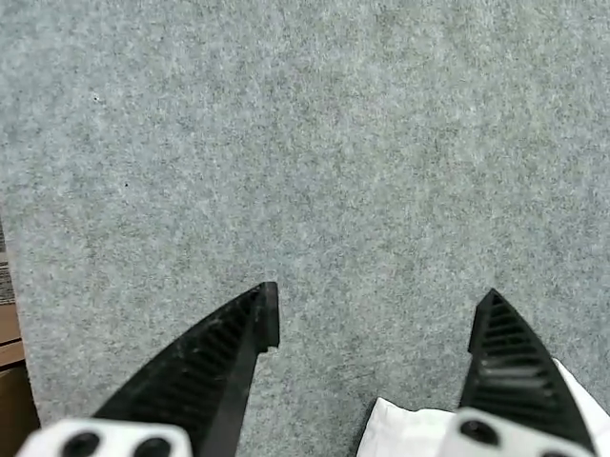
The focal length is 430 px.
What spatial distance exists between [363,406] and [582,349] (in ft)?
0.462

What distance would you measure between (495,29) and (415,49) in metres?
0.052

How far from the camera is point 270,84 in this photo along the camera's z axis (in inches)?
9.91

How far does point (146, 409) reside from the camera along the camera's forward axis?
82 mm

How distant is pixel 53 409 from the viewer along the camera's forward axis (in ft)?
0.776

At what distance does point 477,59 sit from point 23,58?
0.261m

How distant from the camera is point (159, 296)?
244mm

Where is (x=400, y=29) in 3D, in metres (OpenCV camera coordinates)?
(0.064, -0.116, 0.263)

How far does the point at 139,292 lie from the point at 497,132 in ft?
0.756

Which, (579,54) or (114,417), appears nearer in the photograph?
(114,417)

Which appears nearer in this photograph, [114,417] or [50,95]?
[114,417]

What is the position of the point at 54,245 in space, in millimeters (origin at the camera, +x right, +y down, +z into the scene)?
(-130, 12, 238)

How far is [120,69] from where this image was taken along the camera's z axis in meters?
0.242

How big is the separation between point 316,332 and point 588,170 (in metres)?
0.196

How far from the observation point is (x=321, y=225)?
9.99 inches

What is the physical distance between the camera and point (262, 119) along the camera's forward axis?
0.251 m

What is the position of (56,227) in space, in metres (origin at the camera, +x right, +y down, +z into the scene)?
(-0.129, 0.002, 0.238)

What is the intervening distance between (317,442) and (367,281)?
97 millimetres

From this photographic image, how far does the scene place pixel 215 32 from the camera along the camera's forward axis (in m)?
0.248

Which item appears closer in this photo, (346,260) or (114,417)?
(114,417)

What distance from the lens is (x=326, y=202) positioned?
25.4cm
